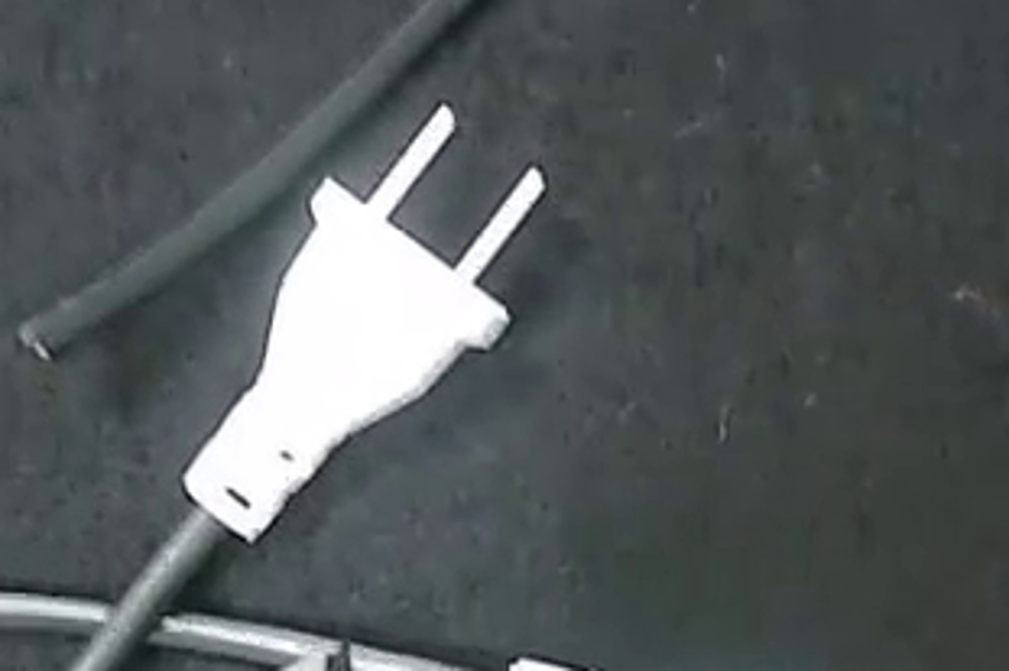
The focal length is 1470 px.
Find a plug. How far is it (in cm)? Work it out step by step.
Pixel: (371, 312)
Edges: (279, 293), (445, 368)
Span in the image = √((445 - 279)² + (368 - 293)²) = 182 px
Physical span ≈ 2.0 cm
Distance = focal length × physical span / span in the image = 1470 × 2.0 / 182 = 16.2 cm
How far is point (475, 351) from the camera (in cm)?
16.8
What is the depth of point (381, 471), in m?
0.168
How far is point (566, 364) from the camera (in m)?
0.167
